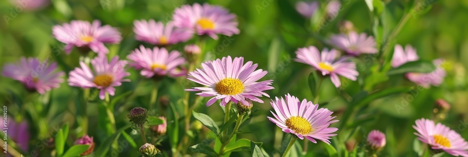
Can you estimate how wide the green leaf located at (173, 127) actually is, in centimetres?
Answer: 0.5 centimetres
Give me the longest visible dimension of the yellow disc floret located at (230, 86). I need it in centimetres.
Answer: 1.2 centimetres
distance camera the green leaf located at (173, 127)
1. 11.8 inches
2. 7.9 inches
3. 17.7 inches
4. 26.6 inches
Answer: 1.
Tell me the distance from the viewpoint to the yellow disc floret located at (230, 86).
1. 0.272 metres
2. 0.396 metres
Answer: 1.
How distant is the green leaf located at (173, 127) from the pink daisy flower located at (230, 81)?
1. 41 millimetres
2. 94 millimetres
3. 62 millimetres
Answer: 1.
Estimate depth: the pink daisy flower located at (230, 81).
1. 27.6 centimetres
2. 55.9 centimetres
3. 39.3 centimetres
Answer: 1.
